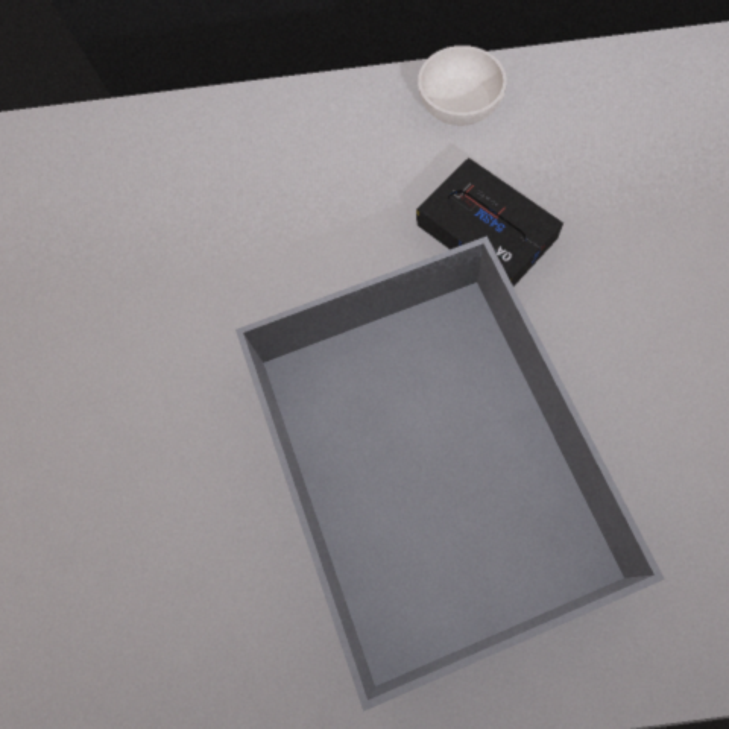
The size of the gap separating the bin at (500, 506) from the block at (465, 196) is 0.005 m.
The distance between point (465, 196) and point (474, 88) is 0.152 m.
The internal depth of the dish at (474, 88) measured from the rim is 0.028 m.
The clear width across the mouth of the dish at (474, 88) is 0.083 m.
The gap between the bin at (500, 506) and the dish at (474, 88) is 0.165 m.
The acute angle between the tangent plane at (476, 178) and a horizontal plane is 0°.
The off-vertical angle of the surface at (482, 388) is 90°.
